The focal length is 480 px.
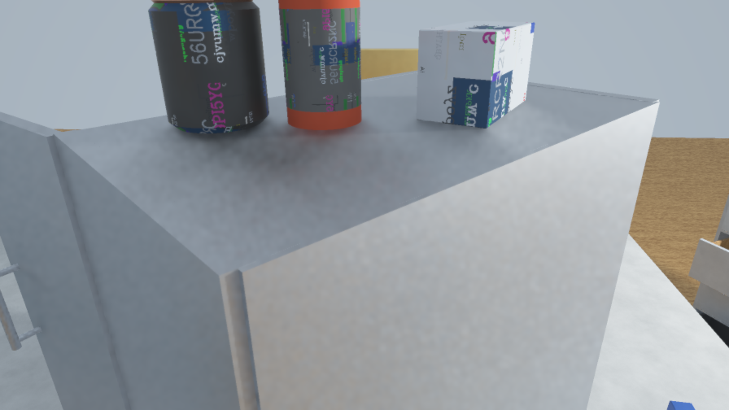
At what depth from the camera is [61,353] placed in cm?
60.2

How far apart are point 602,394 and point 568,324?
36.2cm

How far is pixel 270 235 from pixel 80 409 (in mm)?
592

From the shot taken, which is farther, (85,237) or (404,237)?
(85,237)

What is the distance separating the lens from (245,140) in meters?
0.375

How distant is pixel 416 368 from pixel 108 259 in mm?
246

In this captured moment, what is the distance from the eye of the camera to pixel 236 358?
0.704 feet

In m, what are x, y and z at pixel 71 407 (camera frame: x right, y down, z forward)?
(-0.409, 0.283, 0.670)

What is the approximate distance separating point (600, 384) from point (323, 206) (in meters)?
0.726

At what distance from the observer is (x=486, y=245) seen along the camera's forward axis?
12.99 inches

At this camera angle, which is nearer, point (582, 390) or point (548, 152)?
point (548, 152)

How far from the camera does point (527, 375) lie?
0.460m

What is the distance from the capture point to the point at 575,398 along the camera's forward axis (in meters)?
0.598

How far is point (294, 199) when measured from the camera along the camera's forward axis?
0.877 feet

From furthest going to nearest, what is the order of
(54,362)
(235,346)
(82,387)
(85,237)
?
(54,362) → (82,387) → (85,237) → (235,346)

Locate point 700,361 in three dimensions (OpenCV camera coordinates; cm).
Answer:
(58.0, 27.0, 82.9)

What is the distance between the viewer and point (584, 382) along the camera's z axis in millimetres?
605

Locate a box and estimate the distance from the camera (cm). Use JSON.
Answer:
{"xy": [473, 71], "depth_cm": 38.5}
